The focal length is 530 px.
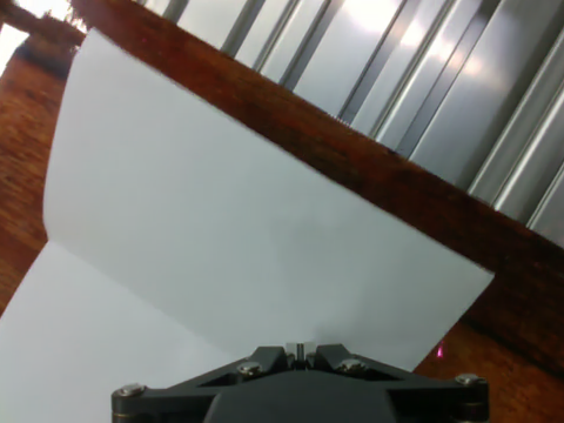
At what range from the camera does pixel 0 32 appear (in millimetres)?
325

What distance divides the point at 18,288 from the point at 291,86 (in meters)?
0.204

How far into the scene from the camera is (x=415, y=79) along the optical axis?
303 mm

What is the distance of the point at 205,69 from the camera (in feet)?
1.029

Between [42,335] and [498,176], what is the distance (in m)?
0.284

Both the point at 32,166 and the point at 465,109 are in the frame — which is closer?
the point at 465,109

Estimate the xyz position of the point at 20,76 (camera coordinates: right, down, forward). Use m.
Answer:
(-0.155, -0.080, 0.325)

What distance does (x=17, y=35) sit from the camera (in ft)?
1.062

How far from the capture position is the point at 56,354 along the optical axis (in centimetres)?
32.6

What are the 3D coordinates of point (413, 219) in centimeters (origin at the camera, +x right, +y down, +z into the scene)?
(7.6, 0.4, 30.5)

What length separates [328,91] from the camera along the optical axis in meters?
0.308

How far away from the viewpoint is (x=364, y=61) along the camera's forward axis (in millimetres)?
305

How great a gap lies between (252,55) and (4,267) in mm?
195

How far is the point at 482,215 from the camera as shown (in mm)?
301

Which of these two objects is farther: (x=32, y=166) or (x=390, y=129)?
(x=32, y=166)

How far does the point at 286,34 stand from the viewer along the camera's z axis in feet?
1.014

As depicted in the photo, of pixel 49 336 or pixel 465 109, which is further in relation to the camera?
pixel 49 336

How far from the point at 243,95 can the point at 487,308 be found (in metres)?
0.188

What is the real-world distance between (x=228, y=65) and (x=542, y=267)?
0.216 m

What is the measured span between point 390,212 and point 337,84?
3.18 inches

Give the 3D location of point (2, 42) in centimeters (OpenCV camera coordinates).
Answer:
(-16.5, -10.0, 32.5)
